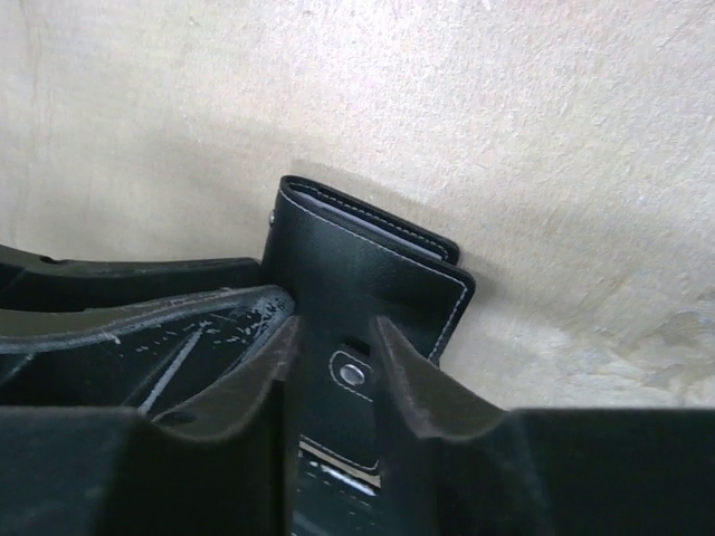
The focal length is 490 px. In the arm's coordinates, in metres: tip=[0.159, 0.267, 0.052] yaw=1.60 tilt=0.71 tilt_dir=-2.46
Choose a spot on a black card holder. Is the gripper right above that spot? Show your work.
Black card holder: pixel (362, 267)
Where the gripper would land: (372, 296)
Offset right in the image ≈ -0.004 m
Offset up in the image ≈ 0.011 m
Image right, in the arm's axes = (cos(yaw), sin(yaw)) = (cos(1.60), sin(1.60)) = (-0.029, 1.000)
Image up, in the arm's axes = (-sin(yaw), cos(yaw)) = (-1.000, -0.029)
Move = offset right · image right + offset up · image up = -0.004 · (-0.029, 1.000) + 0.011 · (-1.000, -0.029) = (-0.011, -0.004) m
New position = tip + move = (0.159, 0.267) + (-0.011, -0.004) = (0.148, 0.263) m
Length of the move = √((-0.011)² + (-0.004)²) = 0.012 m
Lined up (within 0.02 m)? 0.012 < 0.02, so yes
